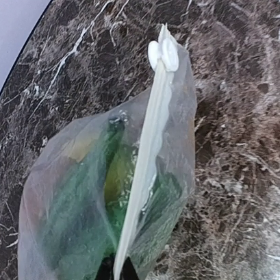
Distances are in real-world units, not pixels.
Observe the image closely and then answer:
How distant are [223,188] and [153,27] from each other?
266mm

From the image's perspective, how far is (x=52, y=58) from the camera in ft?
1.313

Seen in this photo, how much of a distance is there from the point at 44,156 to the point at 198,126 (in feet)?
0.756

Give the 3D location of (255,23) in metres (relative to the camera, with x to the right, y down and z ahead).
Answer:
(0.185, -0.179, 0.306)

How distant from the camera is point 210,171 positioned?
0.273 metres

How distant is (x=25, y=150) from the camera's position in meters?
0.359

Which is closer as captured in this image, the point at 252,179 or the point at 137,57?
the point at 252,179

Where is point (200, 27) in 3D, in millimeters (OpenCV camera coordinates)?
(97, -174, 330)

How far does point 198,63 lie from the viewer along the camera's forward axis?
31.4cm

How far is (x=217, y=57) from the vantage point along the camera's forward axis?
309 mm

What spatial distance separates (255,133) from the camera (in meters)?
0.269

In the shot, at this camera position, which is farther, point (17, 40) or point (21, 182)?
point (17, 40)

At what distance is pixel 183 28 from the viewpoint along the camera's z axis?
0.337 metres

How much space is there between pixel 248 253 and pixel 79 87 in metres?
0.336

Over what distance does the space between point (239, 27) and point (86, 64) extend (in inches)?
10.01

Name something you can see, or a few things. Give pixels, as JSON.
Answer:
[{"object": "white slider", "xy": [164, 53]}]

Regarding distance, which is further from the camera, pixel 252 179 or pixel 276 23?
pixel 276 23

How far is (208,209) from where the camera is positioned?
261 mm
